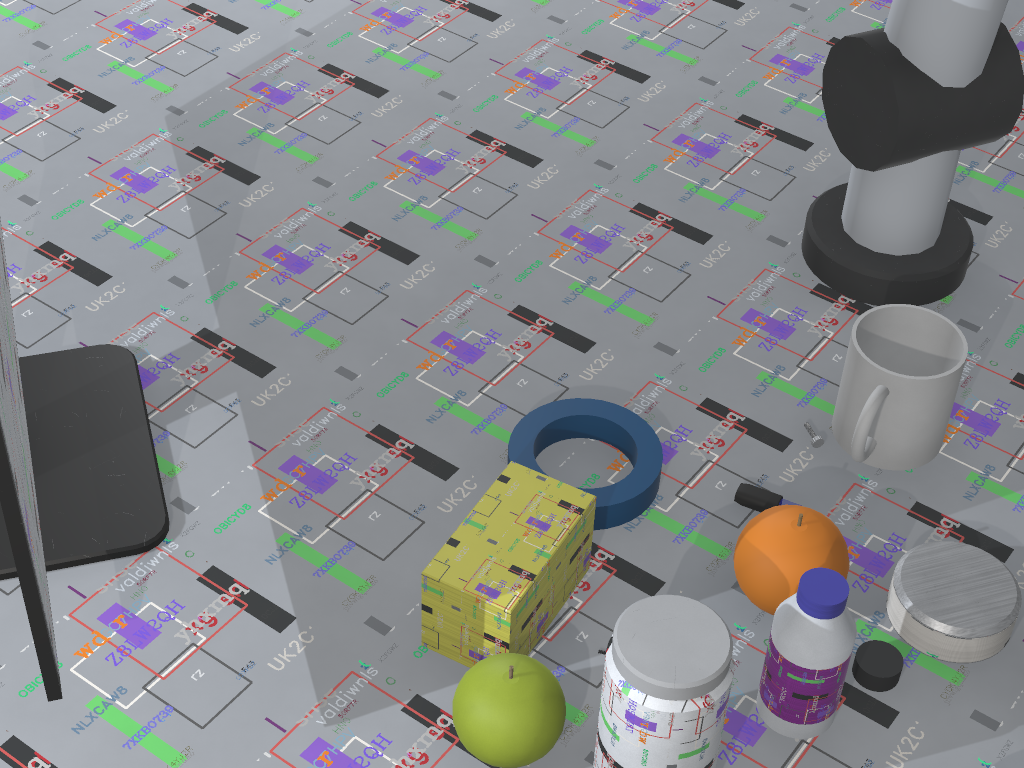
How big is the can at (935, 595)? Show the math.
Actual span: about 8.3 cm
Edge pixels: (892, 580), (1014, 623)
Span in pixels = sqrt((1014 - 892)^2 + (623 - 580)^2) = 129 px
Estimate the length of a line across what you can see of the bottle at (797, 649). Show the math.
Actual span: about 4.9 cm
Edge pixels: (768, 643), (848, 662)
Span in pixels = sqrt((848 - 768)^2 + (662 - 643)^2) = 82 px
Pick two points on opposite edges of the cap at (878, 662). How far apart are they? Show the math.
Actual span: about 3.4 cm
Edge pixels: (871, 690), (884, 642)
Span in pixels = sqrt((884 - 871)^2 + (690 - 642)^2) = 50 px
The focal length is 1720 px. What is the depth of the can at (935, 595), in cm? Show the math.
Distance from the camera = focal length * actual span / span in pixels = 1720 * 8.3 / 129 = 110.7 cm
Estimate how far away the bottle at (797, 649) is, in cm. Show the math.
Distance from the camera = focal length * actual span / span in pixels = 1720 * 4.9 / 82 = 102.8 cm
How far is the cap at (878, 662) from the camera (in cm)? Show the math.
Distance from the camera = focal length * actual span / span in pixels = 1720 * 3.4 / 50 = 117.0 cm
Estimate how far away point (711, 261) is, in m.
1.458
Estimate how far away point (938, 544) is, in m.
1.178
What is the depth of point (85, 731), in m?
1.083
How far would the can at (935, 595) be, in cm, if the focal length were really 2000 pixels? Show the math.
Distance from the camera = focal length * actual span / span in pixels = 2000 * 8.3 / 129 = 128.7 cm
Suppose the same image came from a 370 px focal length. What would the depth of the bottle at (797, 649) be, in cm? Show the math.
Distance from the camera = focal length * actual span / span in pixels = 370 * 4.9 / 82 = 22.1 cm
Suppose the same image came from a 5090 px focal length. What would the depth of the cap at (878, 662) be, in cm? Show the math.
Distance from the camera = focal length * actual span / span in pixels = 5090 * 3.4 / 50 = 346.1 cm
